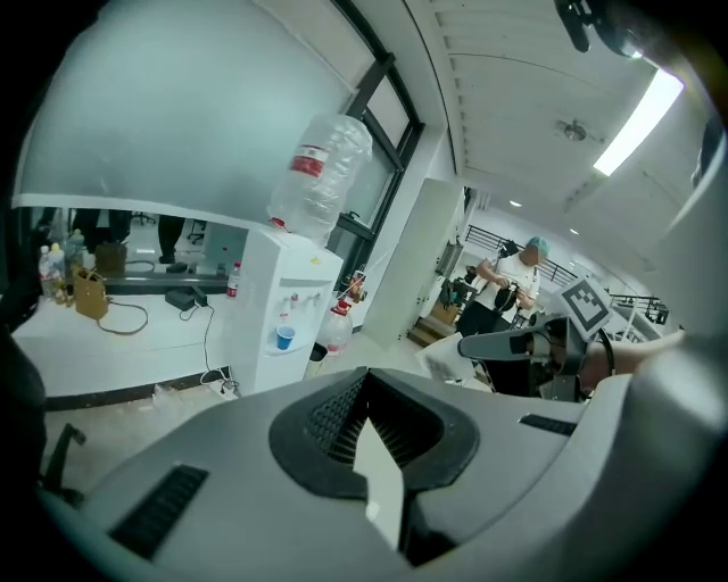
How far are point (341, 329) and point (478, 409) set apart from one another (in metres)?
1.12

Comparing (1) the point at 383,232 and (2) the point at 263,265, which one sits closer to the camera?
(2) the point at 263,265

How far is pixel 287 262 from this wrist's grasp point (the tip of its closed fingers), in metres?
0.48

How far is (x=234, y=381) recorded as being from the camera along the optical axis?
0.73 m

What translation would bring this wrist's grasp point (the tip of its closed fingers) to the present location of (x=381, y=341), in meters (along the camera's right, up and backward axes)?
(0.177, -0.537, -1.757)

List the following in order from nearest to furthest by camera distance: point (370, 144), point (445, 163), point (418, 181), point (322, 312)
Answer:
point (370, 144)
point (322, 312)
point (418, 181)
point (445, 163)

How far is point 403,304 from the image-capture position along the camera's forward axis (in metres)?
1.76

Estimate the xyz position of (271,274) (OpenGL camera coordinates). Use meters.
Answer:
(-0.289, 0.044, -0.490)

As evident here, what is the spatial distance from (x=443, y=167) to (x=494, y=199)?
5.72m

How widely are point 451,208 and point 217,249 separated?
199.1cm

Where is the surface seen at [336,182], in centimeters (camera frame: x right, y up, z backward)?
(-10.1, 37.2, -53.9)

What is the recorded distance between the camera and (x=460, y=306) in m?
2.88

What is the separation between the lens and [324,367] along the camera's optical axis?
1200mm

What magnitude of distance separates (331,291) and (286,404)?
0.70m

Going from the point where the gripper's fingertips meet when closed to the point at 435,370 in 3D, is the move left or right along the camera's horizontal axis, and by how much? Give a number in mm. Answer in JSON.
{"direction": "right", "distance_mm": 92}

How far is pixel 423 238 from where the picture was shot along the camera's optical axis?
1.65m

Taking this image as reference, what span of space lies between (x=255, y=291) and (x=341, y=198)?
46.6 centimetres

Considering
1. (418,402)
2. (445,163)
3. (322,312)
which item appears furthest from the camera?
(445,163)

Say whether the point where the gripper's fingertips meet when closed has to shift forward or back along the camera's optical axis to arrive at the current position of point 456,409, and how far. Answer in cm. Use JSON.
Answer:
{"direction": "back", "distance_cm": 5.6}

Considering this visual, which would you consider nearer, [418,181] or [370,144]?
[370,144]

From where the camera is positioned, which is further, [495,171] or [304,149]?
[495,171]

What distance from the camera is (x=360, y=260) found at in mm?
1964

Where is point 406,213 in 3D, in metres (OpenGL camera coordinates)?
(0.443, 0.811, -1.721)

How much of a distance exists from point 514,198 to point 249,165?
3480 millimetres

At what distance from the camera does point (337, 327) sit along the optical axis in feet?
3.67

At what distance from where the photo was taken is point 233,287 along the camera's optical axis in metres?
0.82

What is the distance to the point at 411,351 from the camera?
204.4cm
